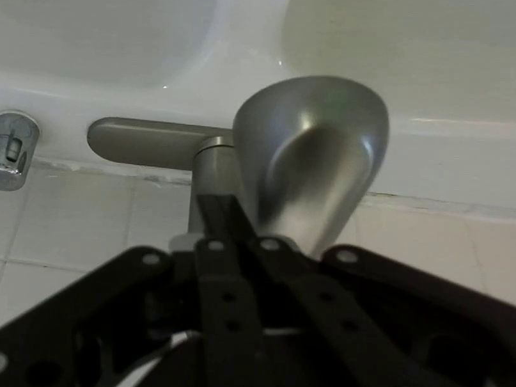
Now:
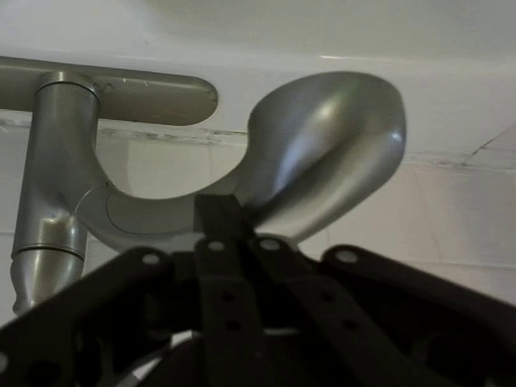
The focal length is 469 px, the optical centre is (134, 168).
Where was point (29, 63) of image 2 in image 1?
[190, 127]
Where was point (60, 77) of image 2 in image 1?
[218, 140]
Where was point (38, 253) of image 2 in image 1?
hidden
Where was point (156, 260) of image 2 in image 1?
on the gripper
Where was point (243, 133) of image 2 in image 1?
[390, 194]
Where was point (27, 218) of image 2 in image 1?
hidden
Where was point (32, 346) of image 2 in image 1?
on the gripper
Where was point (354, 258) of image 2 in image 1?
on the gripper
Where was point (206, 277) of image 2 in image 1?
on the gripper
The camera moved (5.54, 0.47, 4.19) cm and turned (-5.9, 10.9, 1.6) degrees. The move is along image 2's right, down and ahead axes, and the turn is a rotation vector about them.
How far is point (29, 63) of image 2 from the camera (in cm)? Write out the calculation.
Match in image 1: (190, 127)
Lens distortion: small
With the camera's turn undone = (190, 127) rotated by (5.9, -10.9, -1.6) degrees = (99, 78)
Parallax in x = 99 - 29 = 70 px
Pixels from centre = 99 - 134 = -35 px
Depth = (focal length * move right - pixels from centre * move ahead) / parallax = (469 * 5.54 - (-35) * 4.19) / 70 = (2598.26 - (-146.65)) / 70 = 2744.91 / 70 = 39.2 cm
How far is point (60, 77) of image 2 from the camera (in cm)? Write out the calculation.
Match in image 1: (218, 140)
Lens distortion: small
With the camera's turn undone = (218, 140) rotated by (5.9, -10.9, -1.6) degrees = (127, 91)
Parallax in x = 127 - 60 = 67 px
Pixels from centre = 127 - 134 = -7 px
Depth = (focal length * move right - pixels from centre * move ahead) / parallax = (469 * 5.54 - (-7) * 4.19) / 67 = (2598.26 - (-29.33)) / 67 = 2627.59 / 67 = 39.2 cm
